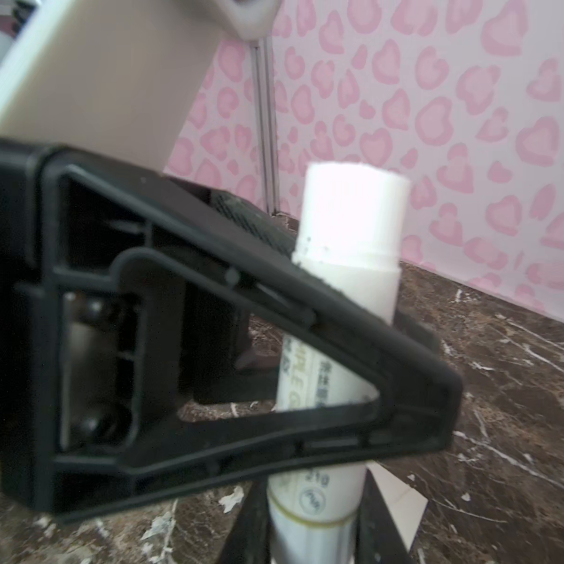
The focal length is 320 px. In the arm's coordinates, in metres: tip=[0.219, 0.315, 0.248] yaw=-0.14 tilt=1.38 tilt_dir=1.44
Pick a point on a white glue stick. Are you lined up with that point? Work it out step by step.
White glue stick: at (356, 196)
Spot straight below the gripper: (305, 463)
Offset right in the picture ~ 0.013 m
Offset up in the picture ~ 0.017 m
Picture right, in the arm's axes = (cos(yaw), sin(yaw)) = (cos(-0.14), sin(-0.14)) = (0.990, -0.140)
Picture up, in the arm's axes = (-sin(yaw), cos(yaw)) = (0.140, 0.990)
Move = offset right * picture right + offset up * picture up = 0.013 * (0.990, -0.140) + 0.017 * (0.140, 0.990) = (0.015, 0.015) m
New position = tip + move = (0.219, 0.315) + (0.015, 0.015) = (0.234, 0.330) m
Length of the move = sqrt(0.015**2 + 0.015**2) = 0.021 m
Lined up (within 0.02 m)? 0.021 >= 0.02, so no
